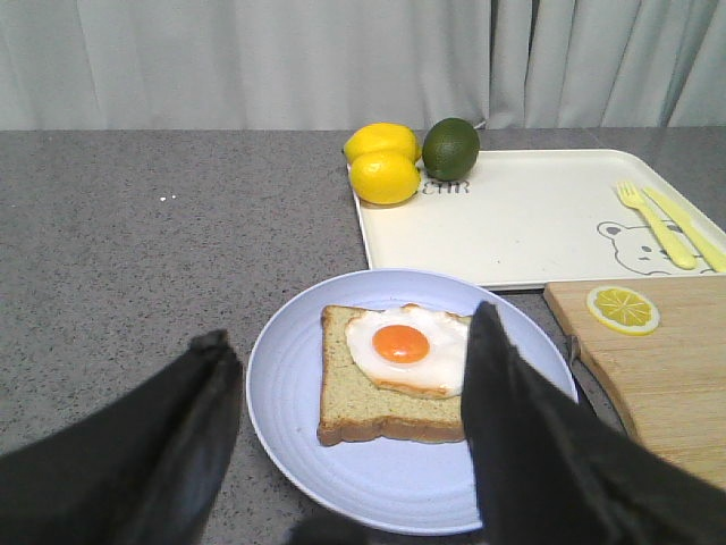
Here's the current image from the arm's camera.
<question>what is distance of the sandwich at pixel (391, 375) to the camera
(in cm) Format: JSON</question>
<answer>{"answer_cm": 38.0}</answer>
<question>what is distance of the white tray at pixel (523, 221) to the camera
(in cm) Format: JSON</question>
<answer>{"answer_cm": 60.0}</answer>
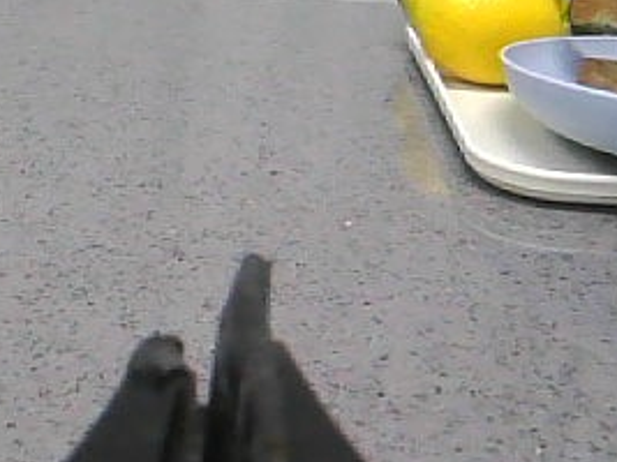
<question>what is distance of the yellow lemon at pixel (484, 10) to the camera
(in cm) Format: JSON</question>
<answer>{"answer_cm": 56.7}</answer>
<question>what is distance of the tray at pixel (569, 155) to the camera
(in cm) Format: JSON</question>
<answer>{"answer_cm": 49.7}</answer>
